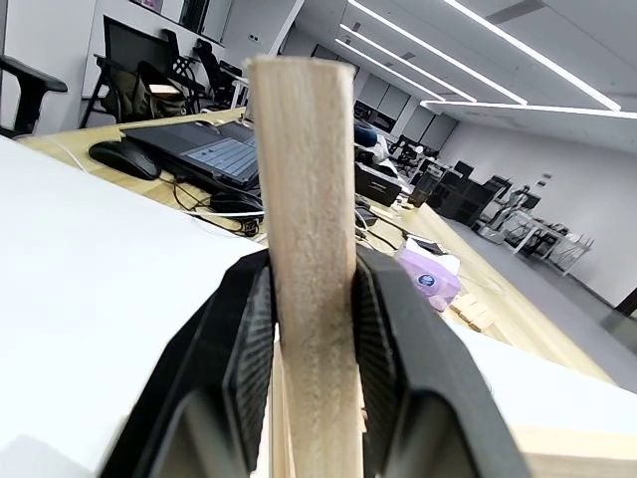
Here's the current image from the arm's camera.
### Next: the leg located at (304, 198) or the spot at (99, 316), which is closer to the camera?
leg located at (304, 198)

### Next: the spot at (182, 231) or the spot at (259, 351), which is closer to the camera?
spot at (259, 351)

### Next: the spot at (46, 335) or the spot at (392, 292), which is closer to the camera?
spot at (392, 292)

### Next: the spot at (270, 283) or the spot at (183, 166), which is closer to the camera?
spot at (270, 283)

